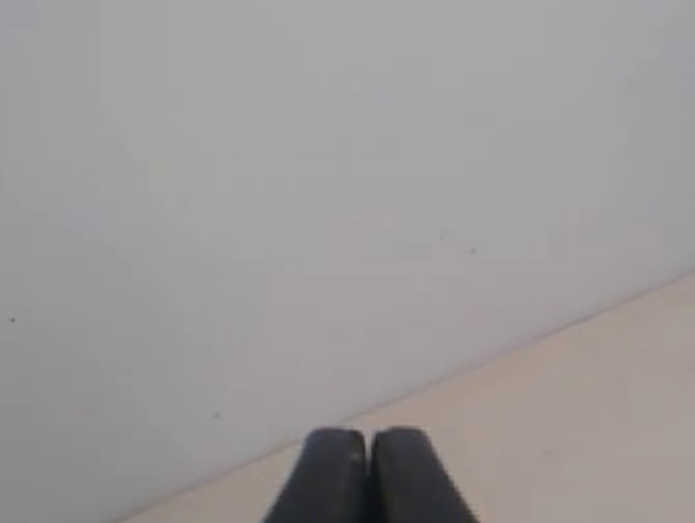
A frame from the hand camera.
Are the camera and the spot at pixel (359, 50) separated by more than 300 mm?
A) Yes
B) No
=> A
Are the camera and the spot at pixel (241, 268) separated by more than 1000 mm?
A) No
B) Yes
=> A
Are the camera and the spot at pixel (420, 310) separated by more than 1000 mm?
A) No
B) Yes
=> A
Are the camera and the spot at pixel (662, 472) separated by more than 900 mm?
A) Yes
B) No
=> B
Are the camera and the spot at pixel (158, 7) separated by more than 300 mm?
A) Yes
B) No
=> A
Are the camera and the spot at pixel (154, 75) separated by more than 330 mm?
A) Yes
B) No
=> A
